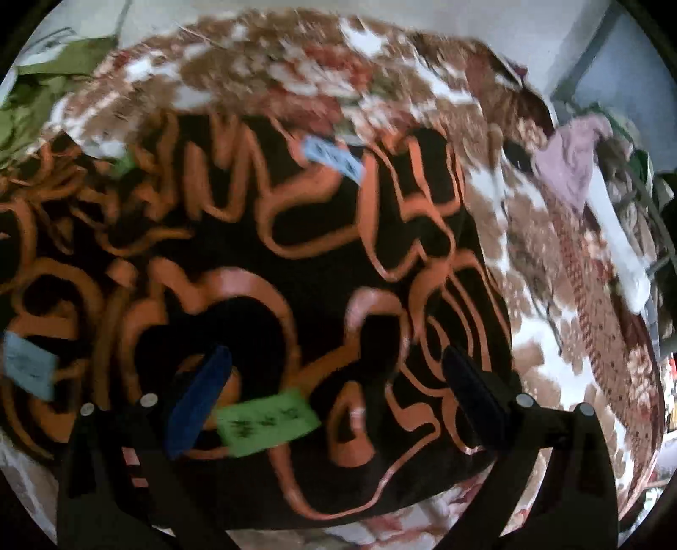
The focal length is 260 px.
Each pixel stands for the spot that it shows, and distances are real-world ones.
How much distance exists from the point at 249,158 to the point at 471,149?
0.38m

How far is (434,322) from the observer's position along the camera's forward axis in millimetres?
163

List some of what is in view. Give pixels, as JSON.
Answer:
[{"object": "green label", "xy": [266, 418]}]

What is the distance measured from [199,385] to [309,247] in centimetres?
9.4

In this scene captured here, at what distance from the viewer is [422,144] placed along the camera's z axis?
0.646ft

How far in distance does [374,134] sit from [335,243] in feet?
0.75

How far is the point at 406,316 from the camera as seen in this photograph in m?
0.15

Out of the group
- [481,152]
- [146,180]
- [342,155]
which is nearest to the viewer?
[146,180]

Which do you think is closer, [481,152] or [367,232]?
[367,232]

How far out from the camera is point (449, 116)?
0.37 meters

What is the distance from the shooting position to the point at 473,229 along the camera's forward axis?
0.20m

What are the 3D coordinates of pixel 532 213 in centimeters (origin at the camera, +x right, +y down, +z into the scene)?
(32.1, -10.4, 33.4)

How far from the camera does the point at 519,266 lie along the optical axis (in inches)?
10.49

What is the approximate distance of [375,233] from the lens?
164mm

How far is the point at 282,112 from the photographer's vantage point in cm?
29.0

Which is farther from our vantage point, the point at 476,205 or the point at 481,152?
the point at 481,152

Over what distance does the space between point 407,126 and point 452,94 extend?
0.21 metres

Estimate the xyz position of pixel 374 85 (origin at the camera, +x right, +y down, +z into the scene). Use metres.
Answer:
(0.059, -0.328, 0.357)
